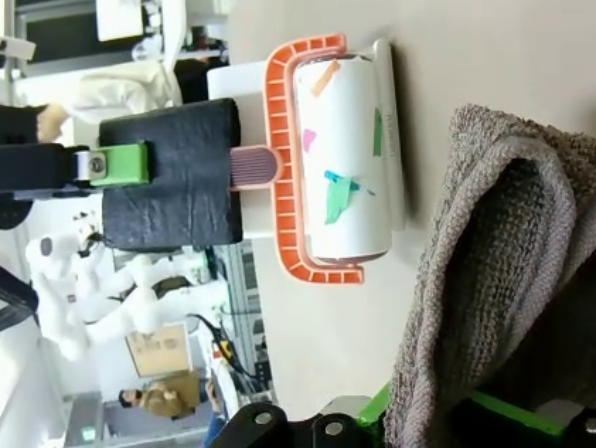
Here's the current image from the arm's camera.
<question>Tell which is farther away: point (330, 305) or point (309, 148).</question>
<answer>point (330, 305)</answer>
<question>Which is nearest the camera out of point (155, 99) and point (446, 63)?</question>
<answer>point (446, 63)</answer>
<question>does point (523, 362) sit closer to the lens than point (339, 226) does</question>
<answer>yes</answer>
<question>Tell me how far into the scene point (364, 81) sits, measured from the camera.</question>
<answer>0.250m</answer>
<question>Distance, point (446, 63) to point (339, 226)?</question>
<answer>0.095m</answer>
